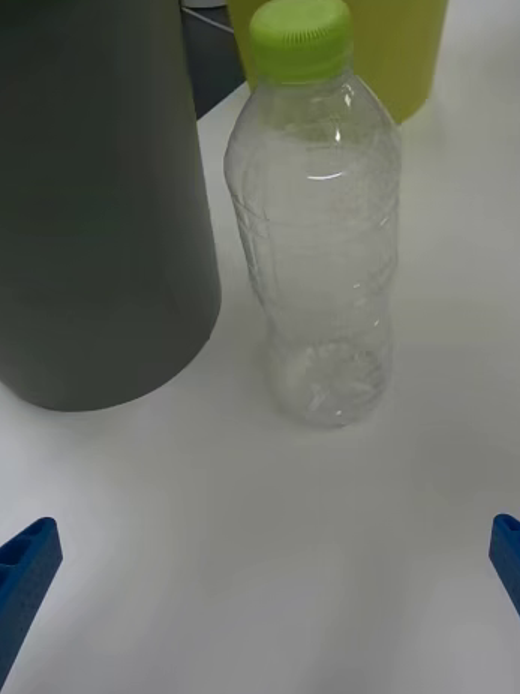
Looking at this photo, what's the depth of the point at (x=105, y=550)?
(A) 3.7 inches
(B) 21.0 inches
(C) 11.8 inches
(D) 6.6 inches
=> C
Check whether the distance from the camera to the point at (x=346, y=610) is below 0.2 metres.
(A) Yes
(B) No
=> B
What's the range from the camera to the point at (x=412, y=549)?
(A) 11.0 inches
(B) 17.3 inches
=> A
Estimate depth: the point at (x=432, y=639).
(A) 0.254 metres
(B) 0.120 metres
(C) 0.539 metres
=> A
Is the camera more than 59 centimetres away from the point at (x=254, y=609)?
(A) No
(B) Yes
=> A
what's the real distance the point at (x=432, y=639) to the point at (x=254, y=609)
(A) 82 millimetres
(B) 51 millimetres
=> A
